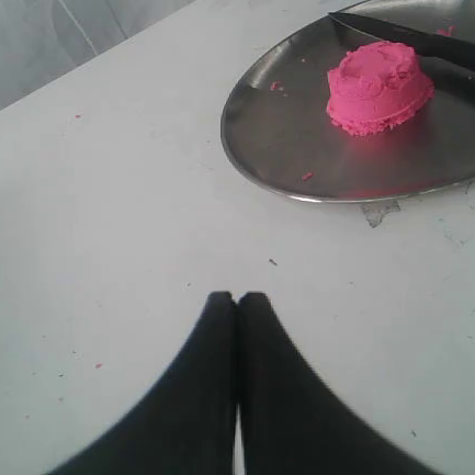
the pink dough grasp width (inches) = 2.8
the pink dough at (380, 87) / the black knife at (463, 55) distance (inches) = 2.4
